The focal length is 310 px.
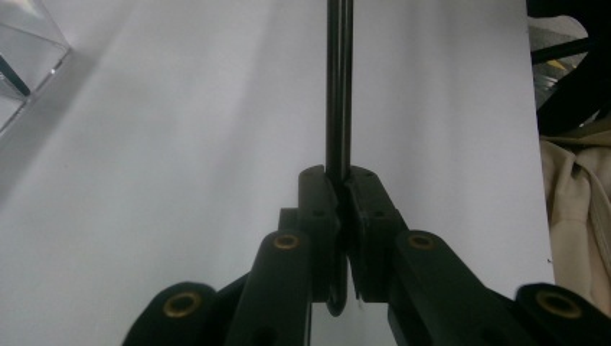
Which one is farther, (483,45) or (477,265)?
(483,45)

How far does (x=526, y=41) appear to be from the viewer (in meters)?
0.27

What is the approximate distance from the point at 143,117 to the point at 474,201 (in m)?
0.20

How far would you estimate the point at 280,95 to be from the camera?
0.639ft

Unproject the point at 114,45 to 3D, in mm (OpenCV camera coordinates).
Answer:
(-115, -77, 187)

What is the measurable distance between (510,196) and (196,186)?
0.622ft

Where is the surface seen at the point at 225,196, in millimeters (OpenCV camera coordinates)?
(-41, 13, 162)

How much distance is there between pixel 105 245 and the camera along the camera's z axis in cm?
14.2

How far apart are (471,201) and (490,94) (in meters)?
0.09

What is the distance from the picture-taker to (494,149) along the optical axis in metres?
0.21

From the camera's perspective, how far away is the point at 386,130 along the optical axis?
0.20 meters

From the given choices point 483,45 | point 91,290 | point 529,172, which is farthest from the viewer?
point 483,45

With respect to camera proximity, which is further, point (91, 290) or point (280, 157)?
point (280, 157)

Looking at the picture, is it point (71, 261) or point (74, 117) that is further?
point (74, 117)

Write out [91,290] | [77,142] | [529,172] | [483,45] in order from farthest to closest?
[483,45] → [529,172] → [77,142] → [91,290]

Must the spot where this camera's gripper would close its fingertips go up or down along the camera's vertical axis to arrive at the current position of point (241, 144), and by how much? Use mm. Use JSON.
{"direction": "up", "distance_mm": 22}

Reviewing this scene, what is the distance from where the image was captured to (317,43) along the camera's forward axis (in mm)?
219

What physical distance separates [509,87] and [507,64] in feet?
0.08

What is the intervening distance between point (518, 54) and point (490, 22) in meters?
0.04

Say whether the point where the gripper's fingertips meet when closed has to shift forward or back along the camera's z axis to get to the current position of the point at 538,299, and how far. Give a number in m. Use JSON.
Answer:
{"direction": "back", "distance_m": 0.055}

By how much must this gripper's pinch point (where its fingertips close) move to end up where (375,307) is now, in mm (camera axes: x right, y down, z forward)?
(24, 60, 40)

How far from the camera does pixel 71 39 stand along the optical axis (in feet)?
0.60

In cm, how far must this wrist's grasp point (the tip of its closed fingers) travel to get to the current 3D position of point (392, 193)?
8.0

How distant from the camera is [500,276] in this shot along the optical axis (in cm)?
17.2

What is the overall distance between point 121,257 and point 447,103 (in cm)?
21.8

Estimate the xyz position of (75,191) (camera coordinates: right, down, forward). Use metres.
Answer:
(-0.110, 0.009, 0.149)

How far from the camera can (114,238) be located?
0.472 ft
